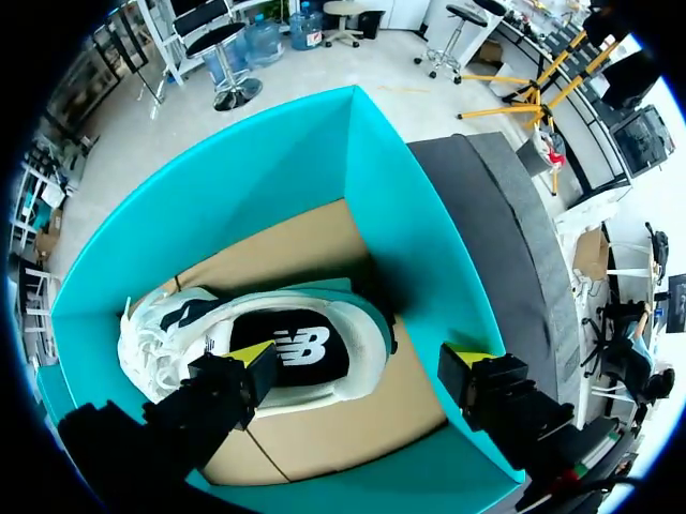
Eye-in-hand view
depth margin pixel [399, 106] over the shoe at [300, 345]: 40.2 inches
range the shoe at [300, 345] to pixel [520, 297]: 10.7 inches
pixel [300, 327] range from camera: 6.4 inches
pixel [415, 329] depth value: 7.3 inches
